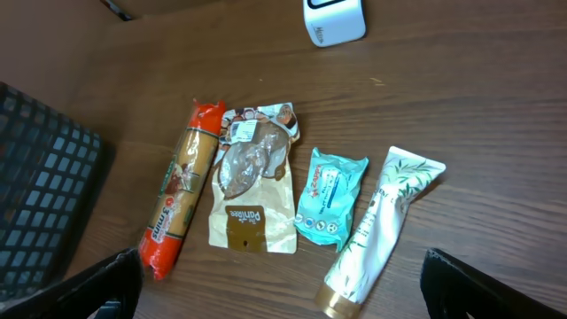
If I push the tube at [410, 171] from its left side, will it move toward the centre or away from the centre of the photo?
Away from the centre
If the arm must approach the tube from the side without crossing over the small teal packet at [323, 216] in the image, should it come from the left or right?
Right
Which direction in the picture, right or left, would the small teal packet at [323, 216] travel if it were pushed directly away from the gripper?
Right
